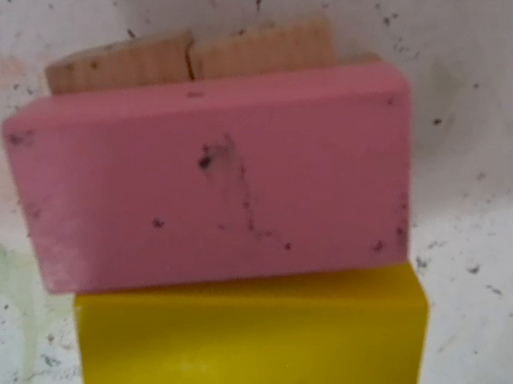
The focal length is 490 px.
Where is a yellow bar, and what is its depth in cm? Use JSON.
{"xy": [249, 351], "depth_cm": 8.3}
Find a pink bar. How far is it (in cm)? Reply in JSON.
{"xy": [208, 179], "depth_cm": 7.3}
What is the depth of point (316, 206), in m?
0.075
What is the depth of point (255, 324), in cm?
8.1
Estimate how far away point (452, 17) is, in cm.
10.9
